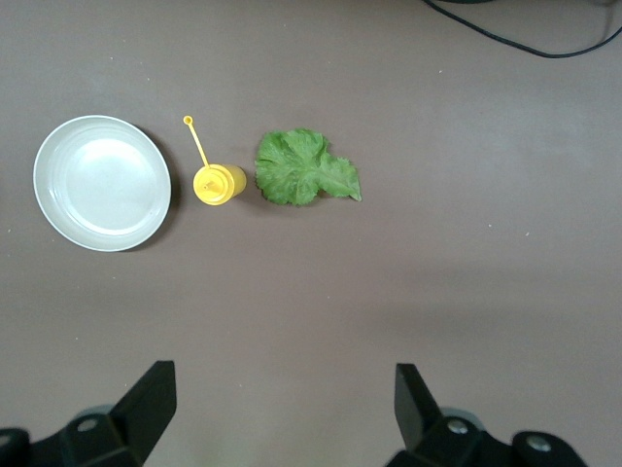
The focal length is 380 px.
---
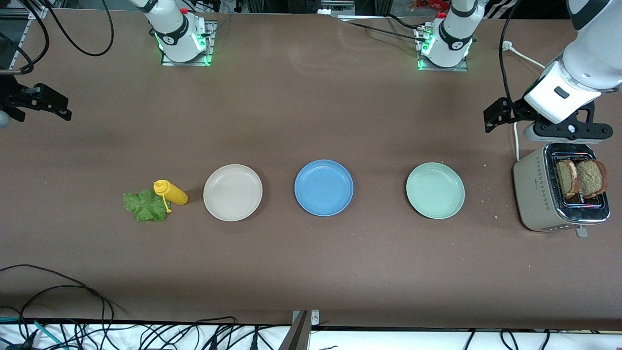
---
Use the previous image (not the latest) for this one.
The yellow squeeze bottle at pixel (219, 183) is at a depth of 428 millimeters.
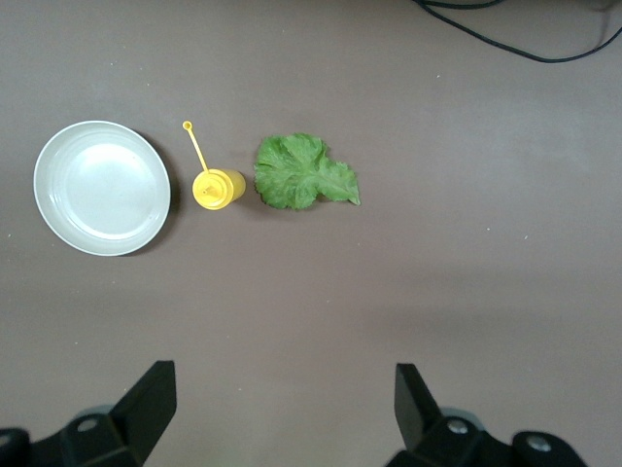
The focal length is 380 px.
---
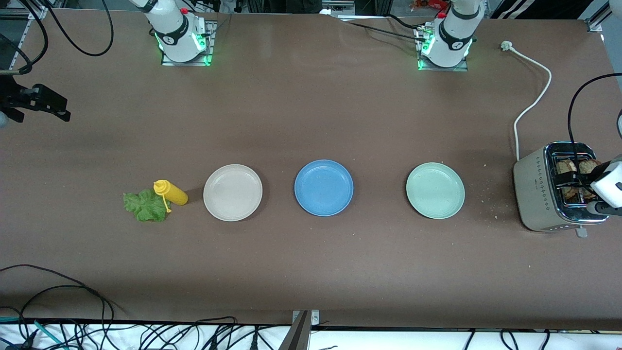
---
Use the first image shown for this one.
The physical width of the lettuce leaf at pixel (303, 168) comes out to 146 millimeters.
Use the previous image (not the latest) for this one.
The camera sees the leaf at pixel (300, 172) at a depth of 569 millimeters.
